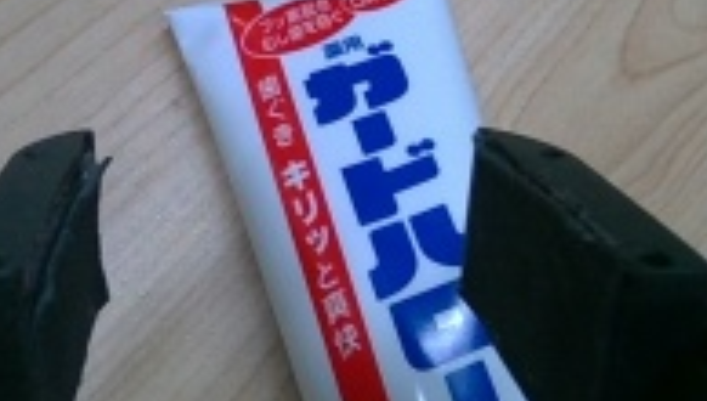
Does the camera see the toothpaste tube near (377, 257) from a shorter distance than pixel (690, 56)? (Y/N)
Y
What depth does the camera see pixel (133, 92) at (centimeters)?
16.3 centimeters
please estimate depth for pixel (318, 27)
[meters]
0.159 meters
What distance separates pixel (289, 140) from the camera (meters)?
0.149 meters
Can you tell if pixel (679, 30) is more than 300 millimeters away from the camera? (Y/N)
N
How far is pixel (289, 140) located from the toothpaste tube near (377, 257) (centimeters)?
2.7 centimeters
